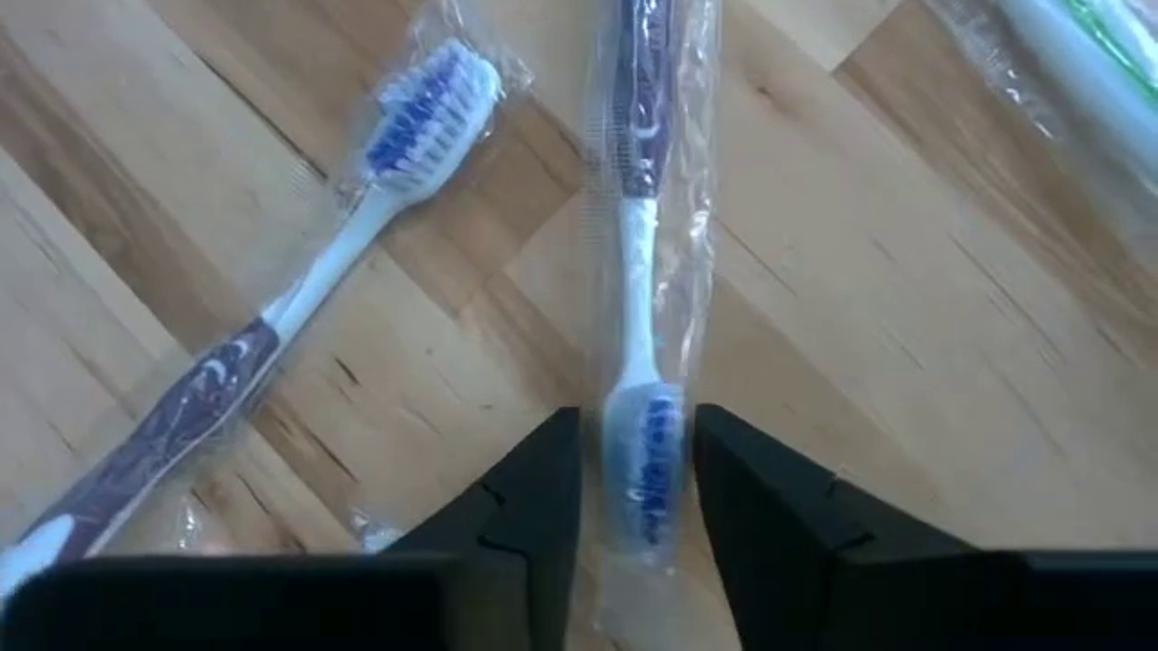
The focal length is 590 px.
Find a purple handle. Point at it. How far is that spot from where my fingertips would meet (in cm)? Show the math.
Where the fingertips would meet: pixel (648, 424), depth ≈ 10.9 cm
Purple handle: pixel (645, 66), depth ≈ 11.1 cm
Forward = object depth - fingertip depth = 11.1 - 10.9 = 0.2 cm
Right of the fingertips ≈ 0.0 cm
Down from the fingertips ≈ -6.8 cm
Straight-line distance = √(forward² + right² + down²) = √(0.2² + 0.0² + (-6.8)²) = 6.8 cm
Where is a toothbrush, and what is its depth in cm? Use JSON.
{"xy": [436, 105], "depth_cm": 10.7}
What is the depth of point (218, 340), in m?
0.117
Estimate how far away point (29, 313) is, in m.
0.121
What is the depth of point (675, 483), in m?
0.103
